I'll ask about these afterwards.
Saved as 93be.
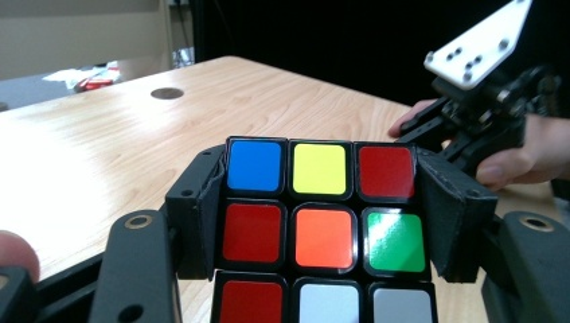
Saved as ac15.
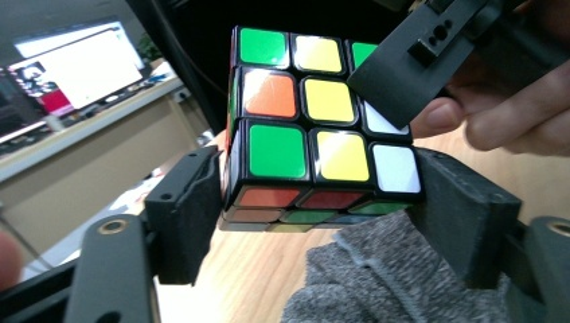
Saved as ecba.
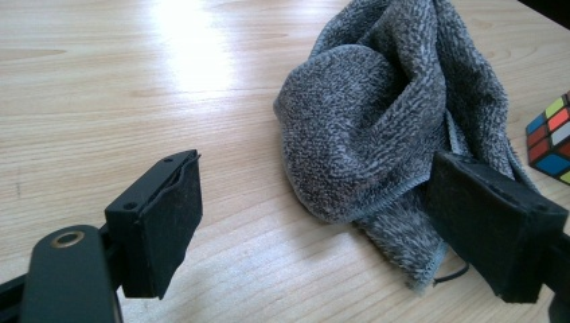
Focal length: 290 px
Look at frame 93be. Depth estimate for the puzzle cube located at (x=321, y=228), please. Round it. Approx. 0.09 m
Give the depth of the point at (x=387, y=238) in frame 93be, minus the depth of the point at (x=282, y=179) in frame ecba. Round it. -0.08 m
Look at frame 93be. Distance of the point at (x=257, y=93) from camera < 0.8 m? Yes
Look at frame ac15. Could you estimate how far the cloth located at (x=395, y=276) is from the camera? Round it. Approx. 0.15 m
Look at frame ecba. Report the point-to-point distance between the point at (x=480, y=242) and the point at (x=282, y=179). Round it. Approx. 0.11 m
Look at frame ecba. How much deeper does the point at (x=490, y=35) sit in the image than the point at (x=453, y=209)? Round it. Approx. 0.29 m
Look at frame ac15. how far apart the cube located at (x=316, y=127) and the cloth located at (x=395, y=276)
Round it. Approx. 0.11 m
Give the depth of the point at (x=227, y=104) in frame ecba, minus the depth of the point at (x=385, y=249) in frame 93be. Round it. 0.12 m
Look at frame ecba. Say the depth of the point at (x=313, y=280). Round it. Approx. 0.14 m
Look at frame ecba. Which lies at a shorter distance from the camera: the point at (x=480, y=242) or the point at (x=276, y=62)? The point at (x=480, y=242)
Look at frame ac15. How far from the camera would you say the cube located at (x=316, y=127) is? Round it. Approx. 0.08 m
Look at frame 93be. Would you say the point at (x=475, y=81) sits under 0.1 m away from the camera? No
